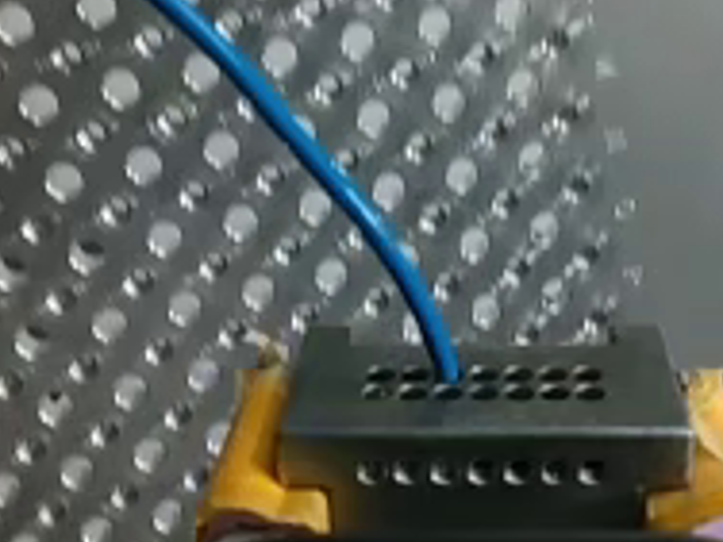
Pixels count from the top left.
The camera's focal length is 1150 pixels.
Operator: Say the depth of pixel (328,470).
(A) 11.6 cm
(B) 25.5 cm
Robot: A
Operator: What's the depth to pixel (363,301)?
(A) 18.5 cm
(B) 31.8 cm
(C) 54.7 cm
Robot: B
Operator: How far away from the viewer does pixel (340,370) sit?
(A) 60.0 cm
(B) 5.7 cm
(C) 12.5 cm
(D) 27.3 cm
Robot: C
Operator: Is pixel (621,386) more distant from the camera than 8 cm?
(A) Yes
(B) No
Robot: A
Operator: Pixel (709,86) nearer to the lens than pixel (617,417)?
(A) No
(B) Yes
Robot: A
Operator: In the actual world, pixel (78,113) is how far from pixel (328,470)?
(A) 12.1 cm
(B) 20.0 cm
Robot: B
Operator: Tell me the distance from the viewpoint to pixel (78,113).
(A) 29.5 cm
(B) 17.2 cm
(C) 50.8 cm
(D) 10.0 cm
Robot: A
